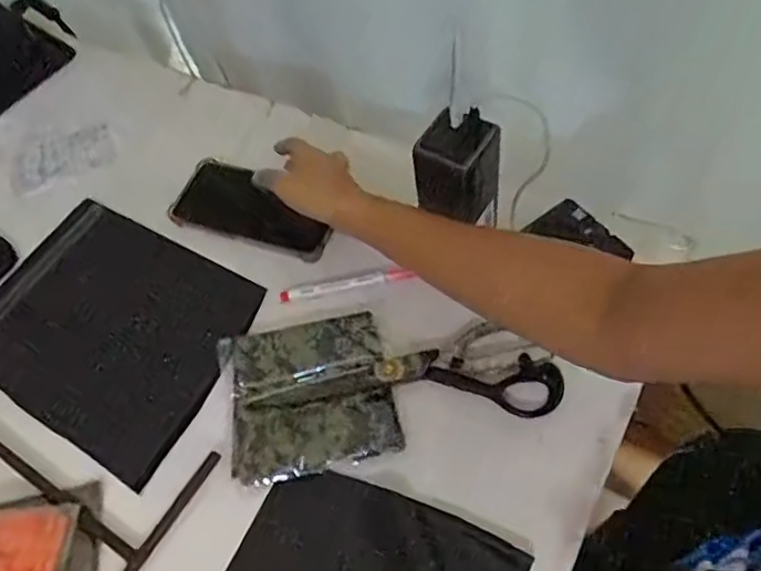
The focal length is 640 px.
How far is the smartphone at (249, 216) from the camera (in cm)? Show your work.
Edge pixels: (182, 189), (331, 231)
Actual span across the line of sight ≈ 14.9 cm
Span in pixels = √((331 − 182)² + (231 − 189)²) = 155 px
Depth = focal length × actual span ÷ span in pixels = 640 × 14.9 ÷ 155 = 61.5 cm
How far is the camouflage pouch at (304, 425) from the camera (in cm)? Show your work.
Edge pixels: (231, 469), (404, 435)
Actual span across the line of sight ≈ 14.0 cm
Span in pixels = √((404 − 231)² + (469 − 435)²) = 176 px
Depth = focal length × actual span ÷ span in pixels = 640 × 14.0 ÷ 176 = 50.9 cm
